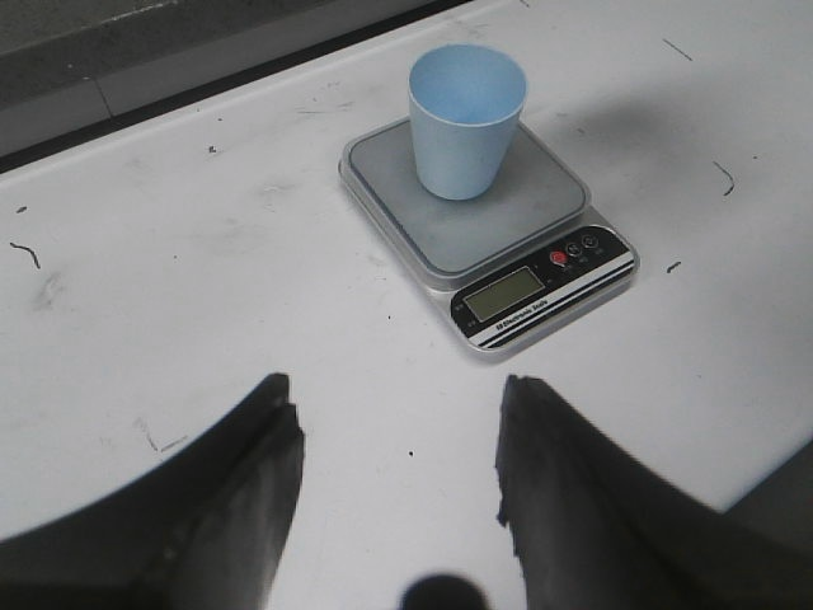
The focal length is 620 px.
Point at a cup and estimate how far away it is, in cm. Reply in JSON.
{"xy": [466, 88], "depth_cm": 42.3}
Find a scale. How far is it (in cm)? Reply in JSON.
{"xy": [515, 261], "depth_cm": 43.0}
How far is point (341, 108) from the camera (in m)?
0.547
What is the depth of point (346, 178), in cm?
46.6
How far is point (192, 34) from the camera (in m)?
0.493
